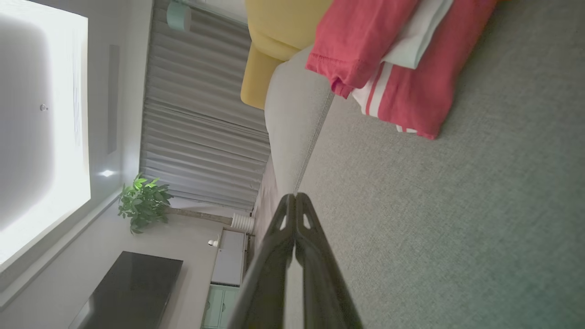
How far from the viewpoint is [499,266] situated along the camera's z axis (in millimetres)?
105

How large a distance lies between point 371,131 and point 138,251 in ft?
11.210

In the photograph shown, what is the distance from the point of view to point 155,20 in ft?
9.685

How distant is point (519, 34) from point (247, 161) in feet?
13.065

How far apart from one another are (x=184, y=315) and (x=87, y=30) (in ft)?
10.533

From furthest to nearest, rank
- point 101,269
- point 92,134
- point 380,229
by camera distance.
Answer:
point 92,134 > point 101,269 > point 380,229

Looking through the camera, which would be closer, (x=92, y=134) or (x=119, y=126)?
(x=92, y=134)

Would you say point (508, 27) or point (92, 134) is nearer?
point (508, 27)

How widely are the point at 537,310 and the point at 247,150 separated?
394.9 cm

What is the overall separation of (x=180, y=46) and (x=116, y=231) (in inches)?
106.27

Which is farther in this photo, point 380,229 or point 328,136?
point 328,136

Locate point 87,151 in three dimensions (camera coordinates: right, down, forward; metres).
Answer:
(-2.614, -0.393, 2.767)

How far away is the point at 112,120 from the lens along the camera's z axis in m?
3.206

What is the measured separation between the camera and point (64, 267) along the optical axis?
230.6 cm

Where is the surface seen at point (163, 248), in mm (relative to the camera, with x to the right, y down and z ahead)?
(-1725, 885, 2964)

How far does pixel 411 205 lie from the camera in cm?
16.0

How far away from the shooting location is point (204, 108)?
3.513 meters

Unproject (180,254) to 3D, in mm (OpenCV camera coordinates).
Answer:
(-1494, 964, 2971)

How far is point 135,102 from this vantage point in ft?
10.812

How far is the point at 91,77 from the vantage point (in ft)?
8.420

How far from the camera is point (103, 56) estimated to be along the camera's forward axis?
8.787ft

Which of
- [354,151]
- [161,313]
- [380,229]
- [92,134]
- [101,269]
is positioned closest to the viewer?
[380,229]

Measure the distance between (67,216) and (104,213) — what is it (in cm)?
45.8
